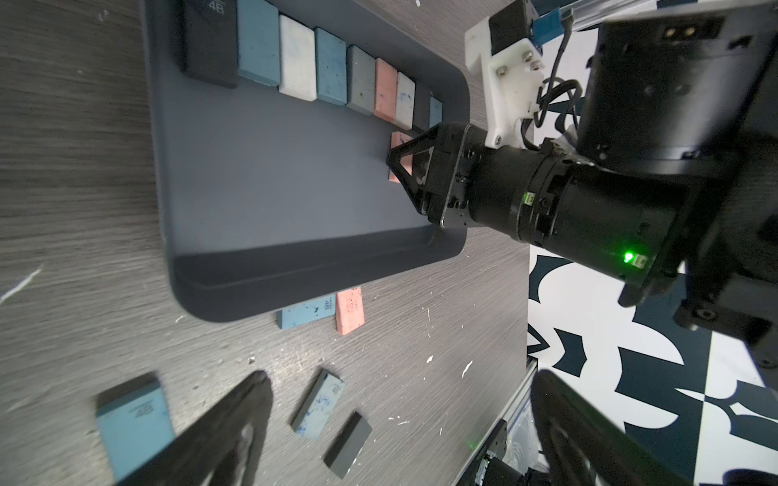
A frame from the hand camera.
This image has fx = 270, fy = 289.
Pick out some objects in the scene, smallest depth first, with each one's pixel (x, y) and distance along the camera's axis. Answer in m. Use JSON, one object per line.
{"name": "blue block", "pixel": [134, 427], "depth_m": 0.141}
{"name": "black block", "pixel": [210, 47], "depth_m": 0.150}
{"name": "blue block", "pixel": [259, 58], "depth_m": 0.168}
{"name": "blue block", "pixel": [546, 28], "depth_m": 0.178}
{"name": "white block", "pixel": [298, 74], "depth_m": 0.187}
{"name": "gray plastic tray", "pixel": [269, 199], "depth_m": 0.189}
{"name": "blue block", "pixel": [299, 314], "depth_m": 0.204}
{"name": "blue block", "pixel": [330, 50], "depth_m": 0.204}
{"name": "speckled blue block", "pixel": [313, 416], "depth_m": 0.220}
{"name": "dark gray block", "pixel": [361, 66], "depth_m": 0.225}
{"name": "dark gray block", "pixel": [344, 452], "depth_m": 0.247}

